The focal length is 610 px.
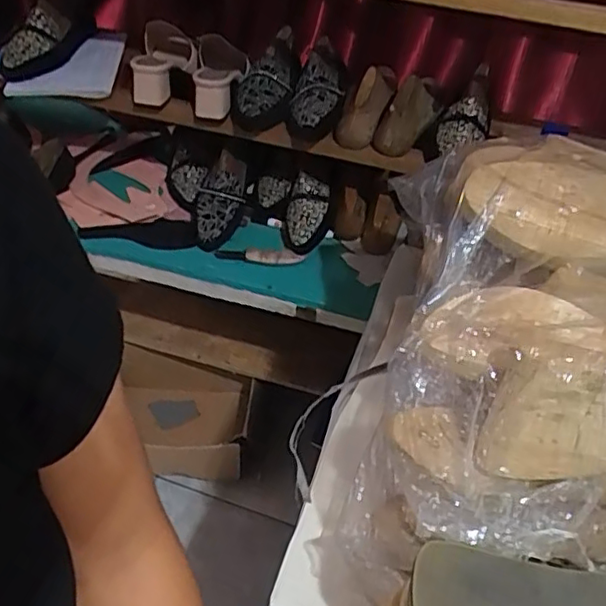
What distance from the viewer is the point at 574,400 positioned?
38.2cm

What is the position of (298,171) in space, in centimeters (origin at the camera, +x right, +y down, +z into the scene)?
(-0.8, -23.3, 108.6)

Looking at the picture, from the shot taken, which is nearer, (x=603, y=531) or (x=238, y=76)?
(x=603, y=531)

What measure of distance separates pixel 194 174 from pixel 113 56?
25.5 centimetres

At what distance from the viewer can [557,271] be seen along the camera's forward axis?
0.49 meters

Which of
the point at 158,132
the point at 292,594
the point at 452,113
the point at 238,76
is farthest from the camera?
the point at 158,132

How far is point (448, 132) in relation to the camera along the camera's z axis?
0.93 meters

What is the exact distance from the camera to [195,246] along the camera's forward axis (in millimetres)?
1045

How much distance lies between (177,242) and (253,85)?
30.2 centimetres

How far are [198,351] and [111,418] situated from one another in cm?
114.7

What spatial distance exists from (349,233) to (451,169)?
479 mm

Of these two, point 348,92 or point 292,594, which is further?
point 348,92

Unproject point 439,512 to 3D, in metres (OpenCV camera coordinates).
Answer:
(0.082, 0.125, 0.368)

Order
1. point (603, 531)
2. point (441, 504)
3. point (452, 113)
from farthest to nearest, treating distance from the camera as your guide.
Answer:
point (452, 113), point (603, 531), point (441, 504)

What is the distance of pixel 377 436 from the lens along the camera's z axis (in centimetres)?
53.0

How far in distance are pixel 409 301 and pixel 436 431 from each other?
33.7 cm

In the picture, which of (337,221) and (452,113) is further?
(337,221)

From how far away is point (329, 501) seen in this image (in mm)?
580

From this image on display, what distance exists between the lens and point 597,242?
483 mm

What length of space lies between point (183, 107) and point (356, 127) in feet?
0.93

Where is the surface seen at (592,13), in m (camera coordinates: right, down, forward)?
(0.338, -0.338, 0.717)

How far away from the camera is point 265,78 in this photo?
3.102 ft

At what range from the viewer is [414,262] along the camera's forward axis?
828 millimetres
